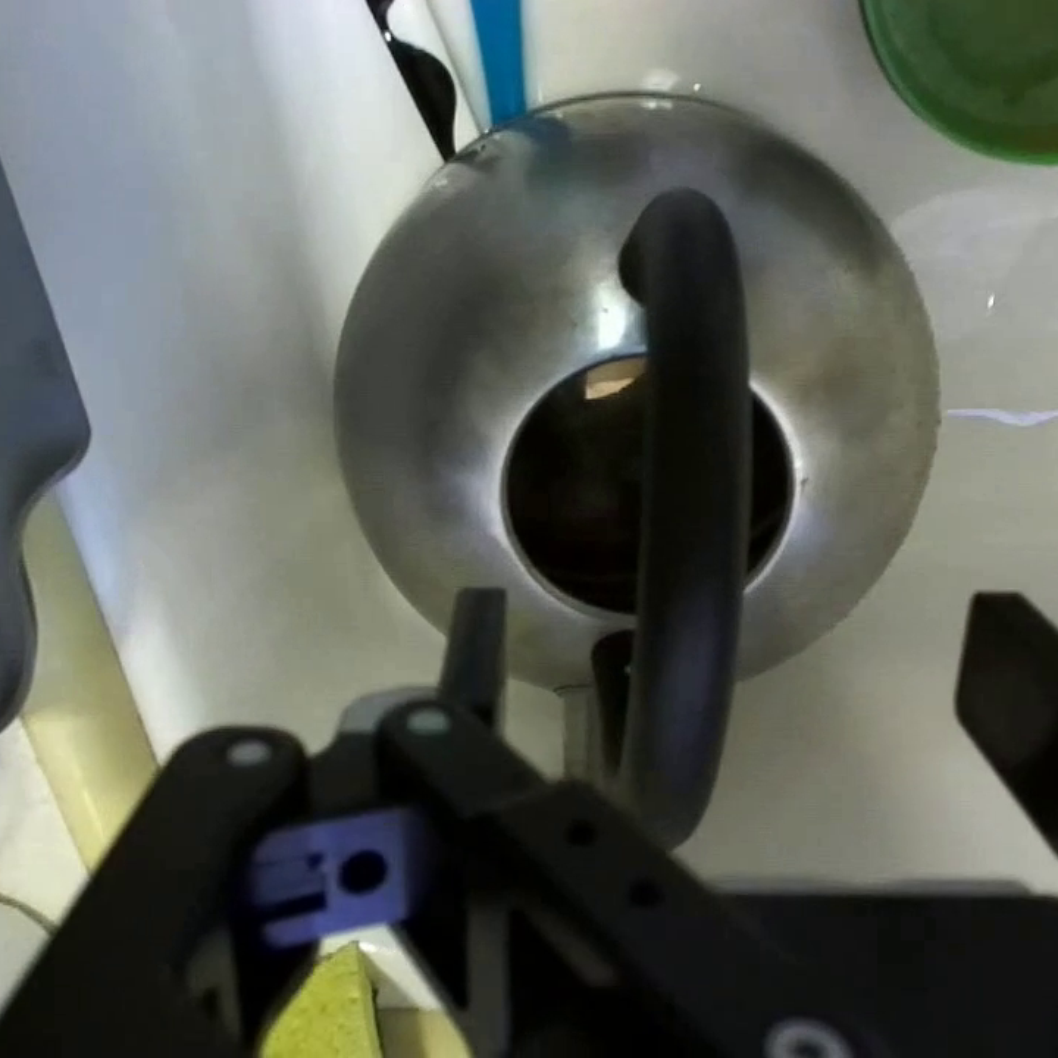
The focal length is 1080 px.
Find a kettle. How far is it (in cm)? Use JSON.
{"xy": [541, 431], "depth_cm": 27.6}
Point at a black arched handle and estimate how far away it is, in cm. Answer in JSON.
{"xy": [664, 707], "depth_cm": 18.2}
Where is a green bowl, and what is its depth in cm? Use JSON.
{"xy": [1049, 83], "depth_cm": 31.8}
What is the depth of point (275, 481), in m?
0.359
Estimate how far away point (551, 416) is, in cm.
27.5
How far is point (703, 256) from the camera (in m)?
0.194
